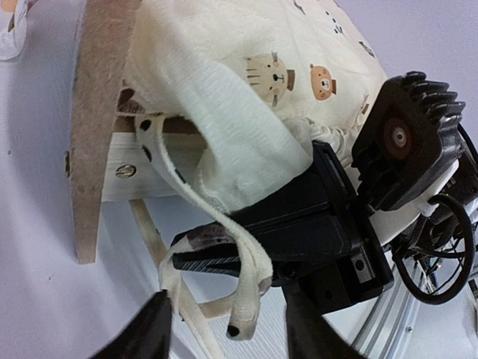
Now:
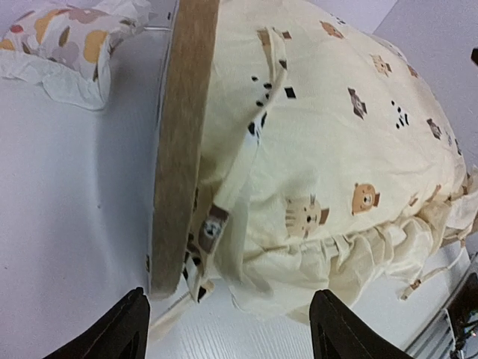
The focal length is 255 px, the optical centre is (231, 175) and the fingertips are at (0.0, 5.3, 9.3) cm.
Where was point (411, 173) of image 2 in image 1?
[358, 74]
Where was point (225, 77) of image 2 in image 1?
out of view
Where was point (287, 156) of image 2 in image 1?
[238, 18]
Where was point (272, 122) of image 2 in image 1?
out of view
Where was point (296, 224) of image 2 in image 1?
[262, 82]
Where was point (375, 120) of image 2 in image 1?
[314, 22]
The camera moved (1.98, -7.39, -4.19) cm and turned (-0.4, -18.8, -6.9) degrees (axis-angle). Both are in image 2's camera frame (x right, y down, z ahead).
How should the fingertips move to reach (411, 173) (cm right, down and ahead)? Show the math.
Match in image 1: (358, 74)
Lens distortion: too large to triangulate
Estimated depth ~ 19.2 cm
Right of the camera ~ 16.4 cm
Down from the camera ~ -0.2 cm
Offset = (right, down, depth) - fingertips = (16.4, -0.2, 19.2) - (0.0, 5.3, 9.3) = (16.4, -5.5, 9.9) cm
Between the fingers? no
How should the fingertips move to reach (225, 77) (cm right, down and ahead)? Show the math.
Match in image 1: out of view, so can't triangulate
Estimated depth ~ 17.4 cm
Right of the camera ~ -0.4 cm
Down from the camera ~ -7.0 cm
Offset = (right, down, depth) - fingertips = (-0.4, -7.0, 17.4) - (0.0, 5.3, 9.3) = (-0.4, -12.3, 8.1) cm
Between the fingers? no
